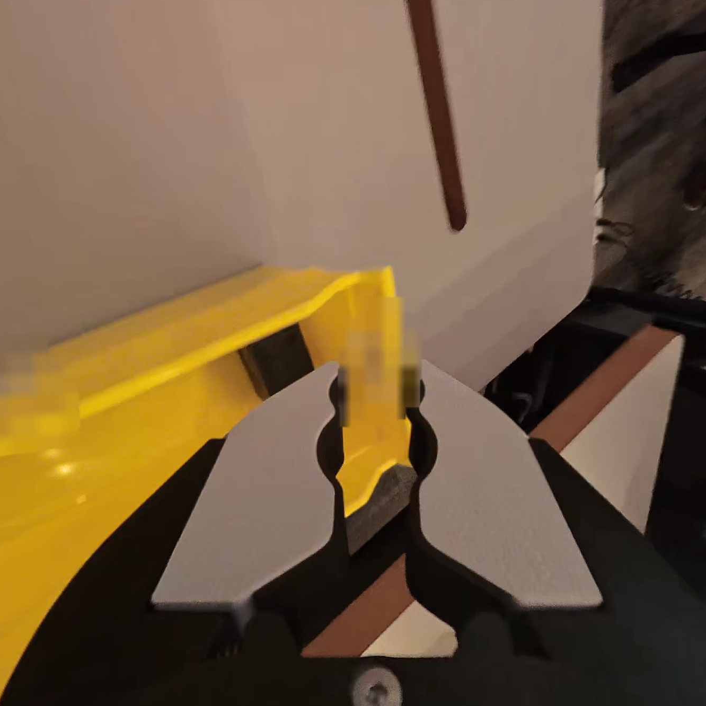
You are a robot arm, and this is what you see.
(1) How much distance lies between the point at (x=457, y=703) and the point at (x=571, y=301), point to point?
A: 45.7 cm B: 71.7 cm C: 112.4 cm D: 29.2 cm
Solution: A
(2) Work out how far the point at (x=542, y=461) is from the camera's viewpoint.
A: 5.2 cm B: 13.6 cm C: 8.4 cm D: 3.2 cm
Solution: C
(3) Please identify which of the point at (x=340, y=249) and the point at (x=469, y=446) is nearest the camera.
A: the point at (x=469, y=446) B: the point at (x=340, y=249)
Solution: A
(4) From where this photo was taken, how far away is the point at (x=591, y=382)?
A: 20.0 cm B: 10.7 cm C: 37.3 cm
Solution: C
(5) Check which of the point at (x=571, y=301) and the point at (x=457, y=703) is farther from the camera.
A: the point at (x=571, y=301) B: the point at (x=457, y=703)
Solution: A
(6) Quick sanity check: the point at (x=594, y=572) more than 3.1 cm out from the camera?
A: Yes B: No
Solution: A
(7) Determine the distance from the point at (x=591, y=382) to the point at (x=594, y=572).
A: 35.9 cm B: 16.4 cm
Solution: A
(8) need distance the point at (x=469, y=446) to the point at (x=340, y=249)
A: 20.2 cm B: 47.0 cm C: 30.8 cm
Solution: A
